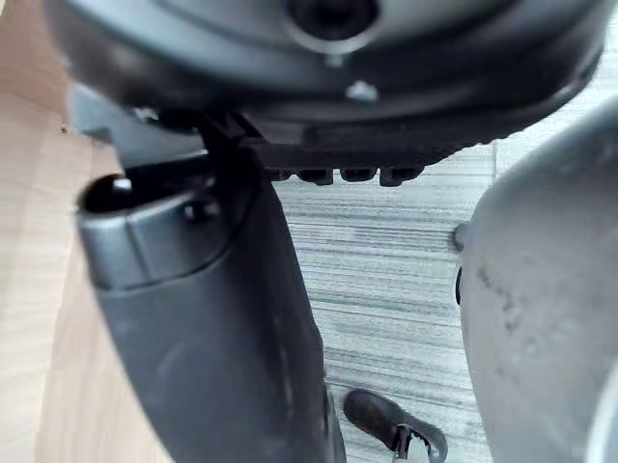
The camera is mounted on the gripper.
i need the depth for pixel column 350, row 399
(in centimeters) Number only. 55.3
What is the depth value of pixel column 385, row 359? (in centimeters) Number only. 56.9
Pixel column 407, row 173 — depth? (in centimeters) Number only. 11.4
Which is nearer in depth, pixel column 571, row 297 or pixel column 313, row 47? pixel column 313, row 47
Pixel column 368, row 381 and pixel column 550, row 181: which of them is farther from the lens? pixel column 368, row 381
